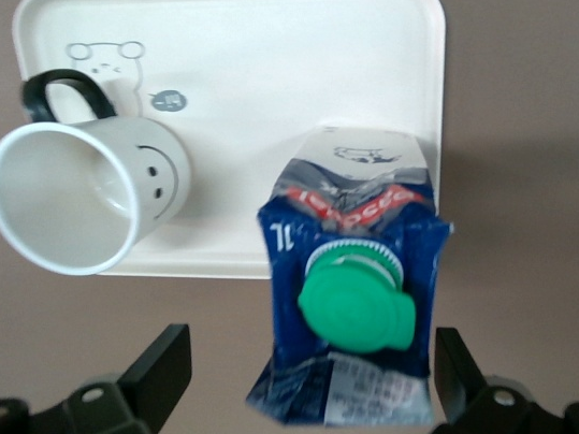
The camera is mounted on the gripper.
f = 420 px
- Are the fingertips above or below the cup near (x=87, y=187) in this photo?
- Below.
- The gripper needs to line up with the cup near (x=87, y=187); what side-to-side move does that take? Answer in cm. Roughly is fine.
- 18 centimeters left.
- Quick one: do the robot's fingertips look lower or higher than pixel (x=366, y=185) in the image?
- Lower.
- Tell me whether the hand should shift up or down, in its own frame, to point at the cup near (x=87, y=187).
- Up.
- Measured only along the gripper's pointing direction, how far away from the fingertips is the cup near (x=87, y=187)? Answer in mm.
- 157 millimeters.
